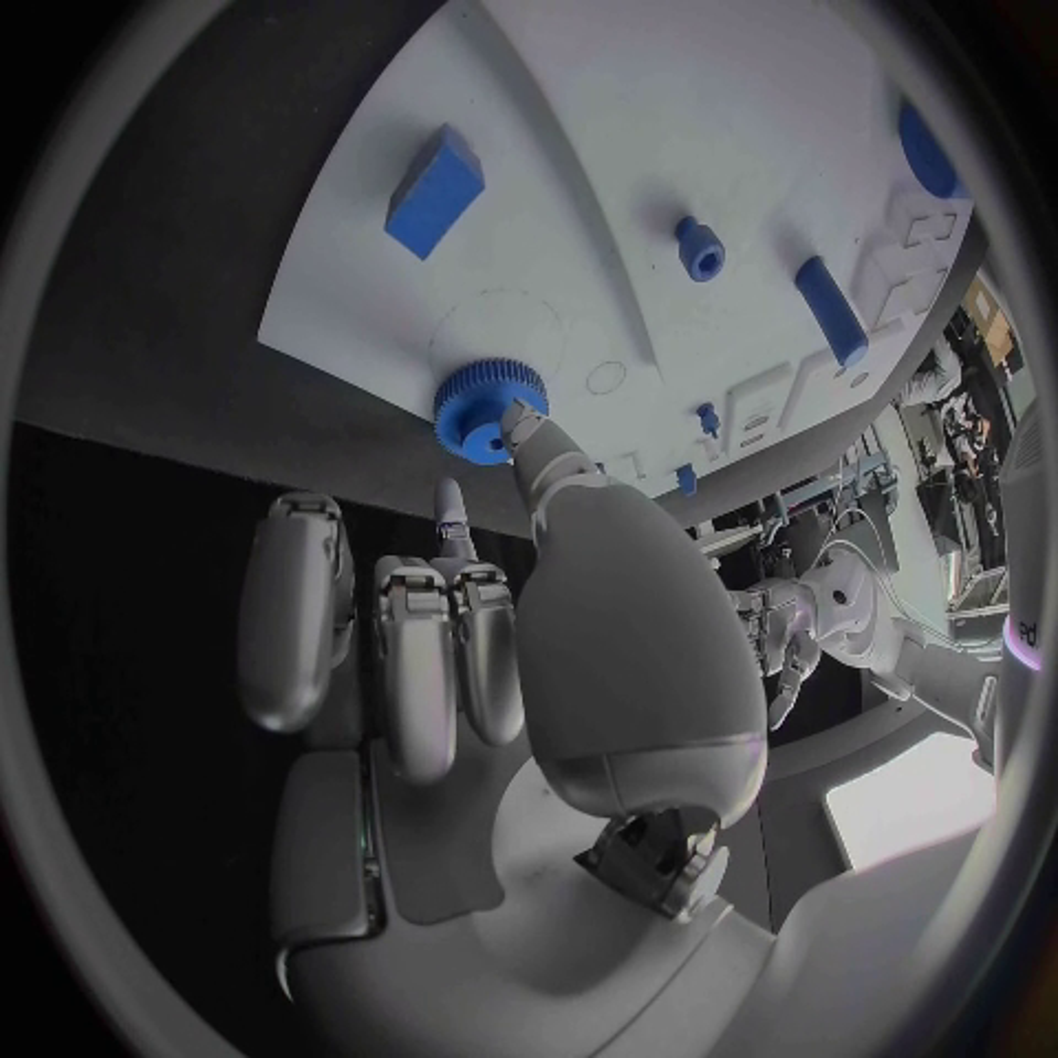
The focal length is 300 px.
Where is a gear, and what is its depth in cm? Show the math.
Location: (488, 406)
Edges: (449, 451), (524, 364)
Span in pixels = √((524 − 449)² + (451 − 364)²) = 115 px
Physical span ≈ 5.1 cm
Distance = focal length × physical span / span in pixels = 300 × 5.1 / 115 = 13.3 cm
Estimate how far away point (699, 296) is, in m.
0.090
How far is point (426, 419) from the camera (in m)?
0.150
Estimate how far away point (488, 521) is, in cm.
32.2
